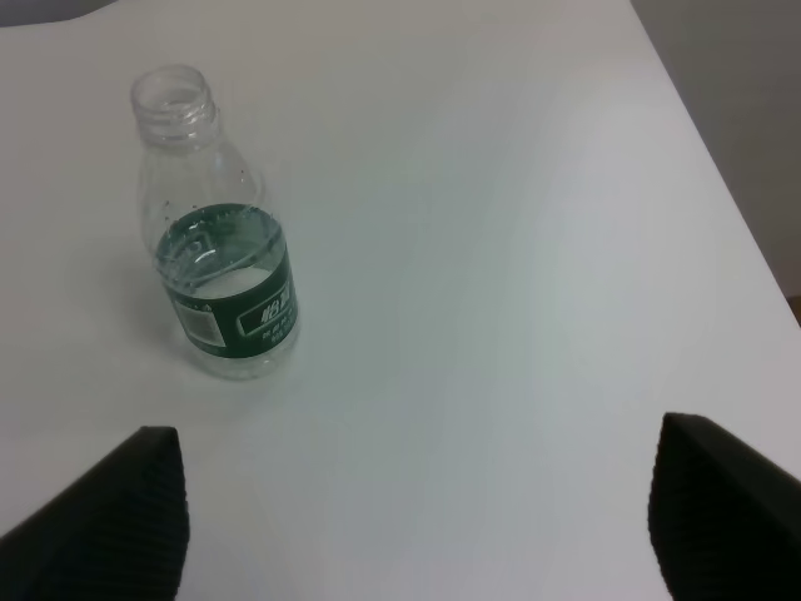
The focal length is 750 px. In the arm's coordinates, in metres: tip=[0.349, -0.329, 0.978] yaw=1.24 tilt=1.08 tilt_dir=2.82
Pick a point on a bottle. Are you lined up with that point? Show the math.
Bottle: pixel (218, 251)
Going straight down, the gripper lands: below the image
Gap right in the image ≈ -0.083 m
Gap up in the image ≈ 0.170 m
Image right, in the arm's axes = (cos(yaw), sin(yaw)) = (cos(1.24), sin(1.24)) = (0.325, 0.946)
Image up, in the arm's axes = (-sin(yaw), cos(yaw)) = (-0.946, 0.325)
Move = gap right × image right + gap up × image up = -0.083 × (0.325, 0.946) + 0.170 × (-0.946, 0.325) = (-0.188, -0.023) m
New position = tip + move = (0.349, -0.329) + (-0.188, -0.023) = (0.161, -0.352) m
Length of the move = √((-0.188)² + (-0.023)²) = 0.189 m
Lined up (within 0.02 m)? 0.189 ≥ 0.02, so no
